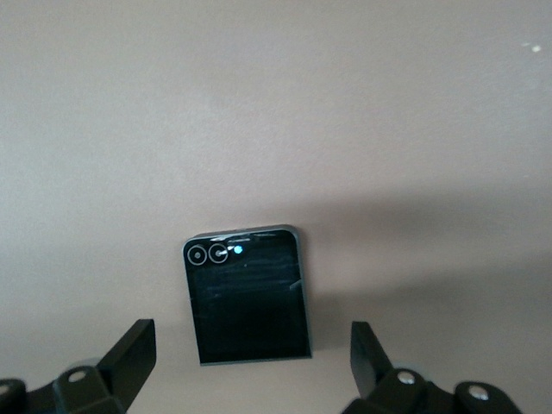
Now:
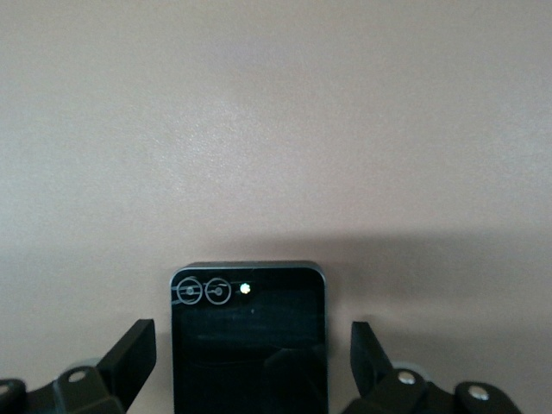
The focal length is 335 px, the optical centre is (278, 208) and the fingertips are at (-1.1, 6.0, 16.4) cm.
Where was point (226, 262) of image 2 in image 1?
[222, 231]
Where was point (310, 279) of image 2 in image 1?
[285, 238]
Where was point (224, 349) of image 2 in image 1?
[229, 296]
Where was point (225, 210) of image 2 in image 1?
[217, 192]
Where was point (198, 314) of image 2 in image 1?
[206, 271]
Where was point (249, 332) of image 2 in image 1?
[245, 281]
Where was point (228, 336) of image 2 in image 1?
[230, 285]
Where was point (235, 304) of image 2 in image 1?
[232, 261]
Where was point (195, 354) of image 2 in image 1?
[207, 300]
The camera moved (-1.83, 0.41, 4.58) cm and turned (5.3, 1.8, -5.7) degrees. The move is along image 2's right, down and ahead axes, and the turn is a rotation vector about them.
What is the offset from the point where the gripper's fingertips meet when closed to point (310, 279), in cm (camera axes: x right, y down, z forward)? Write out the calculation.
Match in image 1: (285, 238)
Lens distortion: small
Corrected for the turn = (285, 238) rotated by (-5.3, -1.8, 5.7) degrees = (270, 270)
Parallax in x = 270 - 310 = -40 px
Pixels from centre = 270 - 278 = -8 px
Depth = (focal length × move right - pixels from centre × move ahead) / parallax = (335 × (-1.83) - (-8) × 4.58) / (-40) = (-613.05 - (-36.64)) / (-40) = -576.41 / (-40) = 14.4 cm
Right of the camera = (x - centre x) × depth / focal length = (310 - 278) × 14.4 / 335 = 1.4 cm
Down from the camera = (y - centre y) × depth / focal length = (279 - 208) × 14.4 / 335 = 3.1 cm
From the fingertips = (right, down, depth) - fingertips = (1.4, 3.1, 14.4) - (-1.1, 6.0, 16.4) = (2.5, -2.9, -2.0) cm
Between the fingers? no
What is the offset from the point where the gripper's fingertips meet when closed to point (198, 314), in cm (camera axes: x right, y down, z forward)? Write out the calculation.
Match in image 1: (206, 271)
Lens distortion: small
Corrected for the turn = (206, 271) rotated by (-5.3, -1.8, 5.7) degrees = (186, 296)
Parallax in y = 296 - 314 = -18 px
Pixels from centre = 296 - 208 = 88 px
Depth = (focal length × move down - pixels from centre × move ahead) / parallax = (335 × 0.41 - 88 × 4.58) / (-18) = (137.35 - 403.04) / (-18) = -265.69 / (-18) = 14.8 cm
Right of the camera = (x - centre x) × depth / focal length = (198 - 278) × 14.8 / 335 = -3.5 cm
Down from the camera = (y - centre y) × depth / focal length = (314 - 208) × 14.8 / 335 = 4.7 cm
From the fingertips = (right, down, depth) - fingertips = (-3.5, 4.7, 14.8) - (-1.1, 6.0, 16.4) = (-2.4, -1.3, -1.6) cm
Between the fingers? maybe
